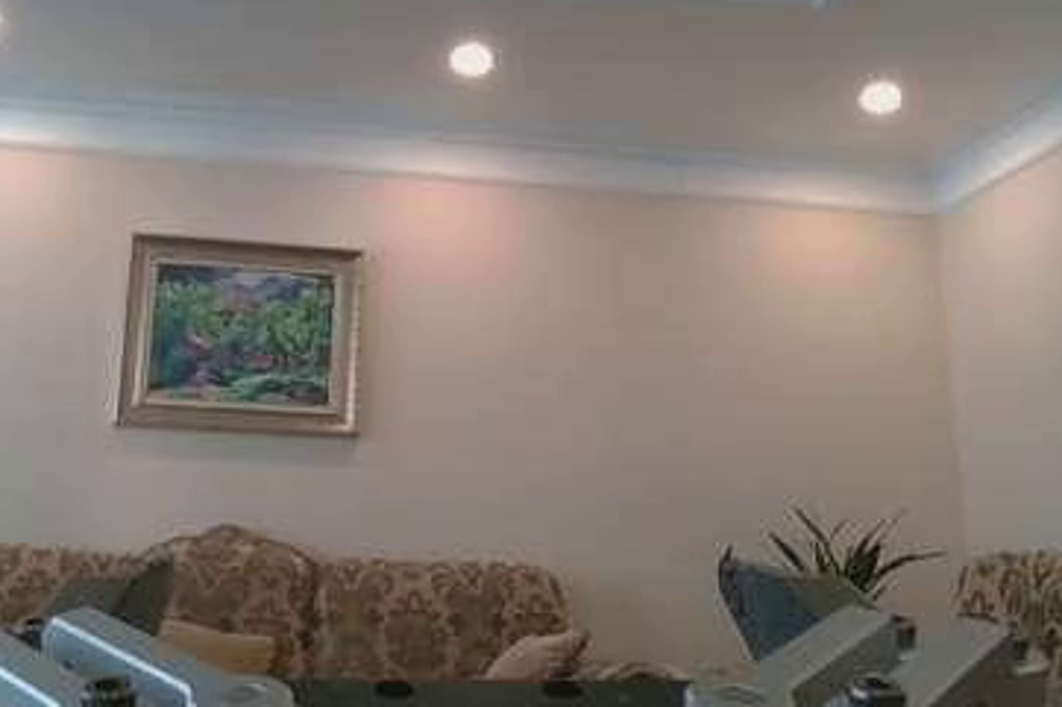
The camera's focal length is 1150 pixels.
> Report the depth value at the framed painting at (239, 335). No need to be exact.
382 centimetres
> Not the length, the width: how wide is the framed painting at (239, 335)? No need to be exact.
76 centimetres
